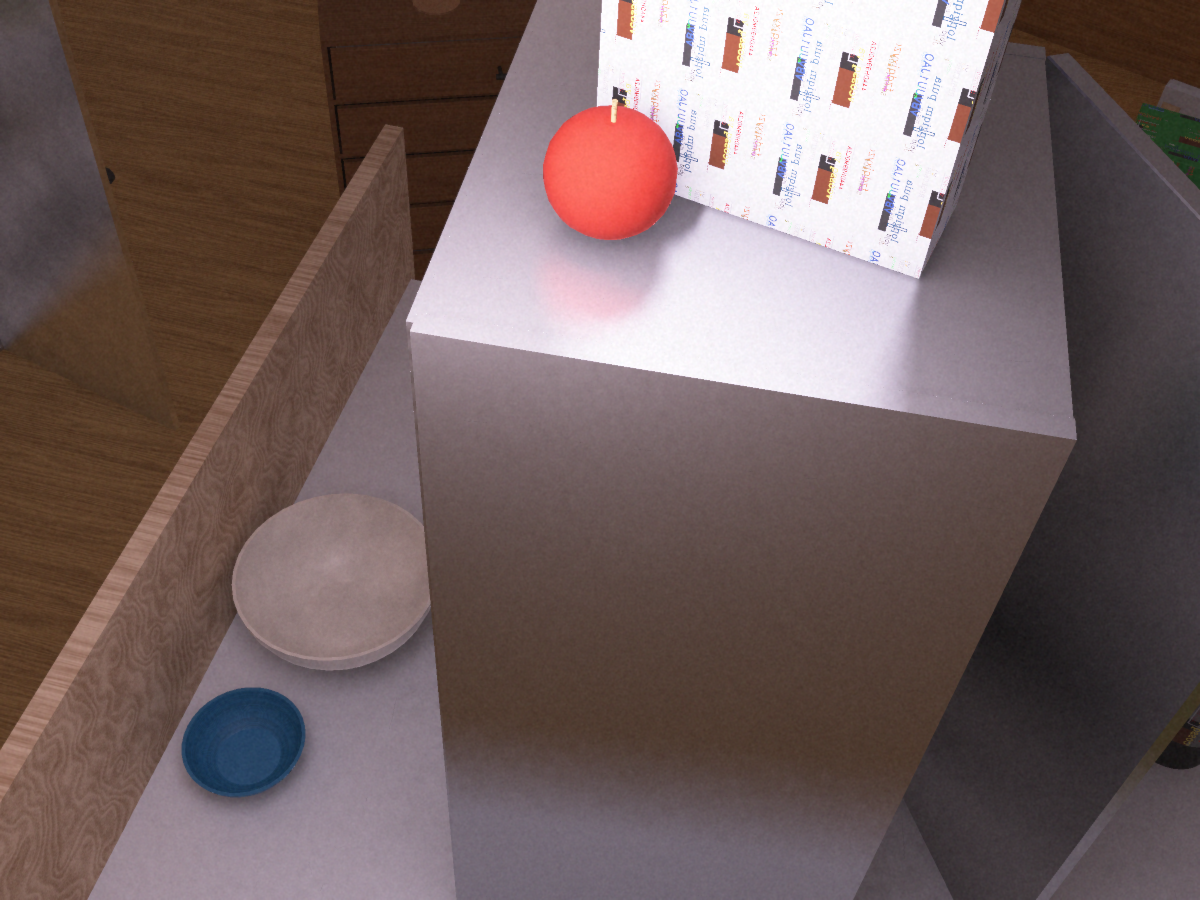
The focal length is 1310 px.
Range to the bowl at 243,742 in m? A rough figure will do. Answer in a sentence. It's roughly 1.1 m from the lens.
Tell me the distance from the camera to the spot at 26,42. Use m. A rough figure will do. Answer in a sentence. I'd say 1.9 m.
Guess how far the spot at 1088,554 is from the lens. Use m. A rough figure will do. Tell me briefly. Estimated at 0.8 m.
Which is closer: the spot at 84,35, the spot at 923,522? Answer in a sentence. The spot at 923,522 is nearer the lens.
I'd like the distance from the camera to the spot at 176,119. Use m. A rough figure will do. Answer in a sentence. Its depth is about 3.2 m.
